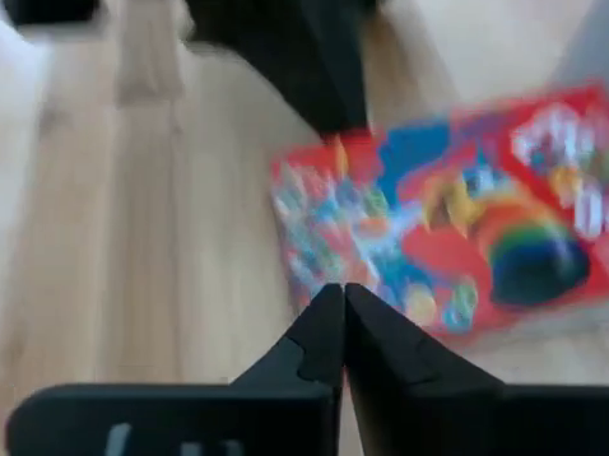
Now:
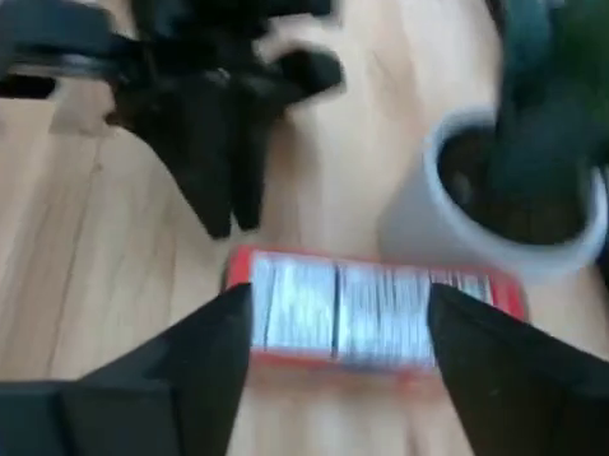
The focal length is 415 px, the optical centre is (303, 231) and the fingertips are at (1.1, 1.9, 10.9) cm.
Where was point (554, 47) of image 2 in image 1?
out of view
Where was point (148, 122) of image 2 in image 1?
[236, 28]
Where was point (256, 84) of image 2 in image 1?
out of view
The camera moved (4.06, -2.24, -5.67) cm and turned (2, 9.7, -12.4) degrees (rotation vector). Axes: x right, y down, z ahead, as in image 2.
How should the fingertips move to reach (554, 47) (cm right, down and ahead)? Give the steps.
In image 1: out of view, so can't triangulate
Depth ≈ 15.8 cm
Right of the camera ≈ 9.7 cm
Down from the camera ≈ -7.1 cm
Offset = (right, down, depth) - fingertips = (9.7, -7.1, 15.8) - (1.1, 1.9, 10.9) = (8.6, -9.0, 4.9) cm
If I closed now, would that point be between the fingertips? no
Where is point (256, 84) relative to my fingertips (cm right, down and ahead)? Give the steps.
In image 1: out of view, so can't triangulate
Depth ≈ 21.1 cm
Right of the camera = (x - centre x) · depth / focal length = (256 - 303) · 21.1 / 415 = -2.4 cm
Down from the camera = (y - centre y) · depth / focal length = (84 - 231) · 21.1 / 415 = -7.5 cm
Offset = (right, down, depth) - fingertips = (-2.4, -7.5, 21.1) - (1.1, 1.9, 10.9) = (-3.5, -9.4, 10.2) cm
If I closed now, would that point be between the fingertips? no
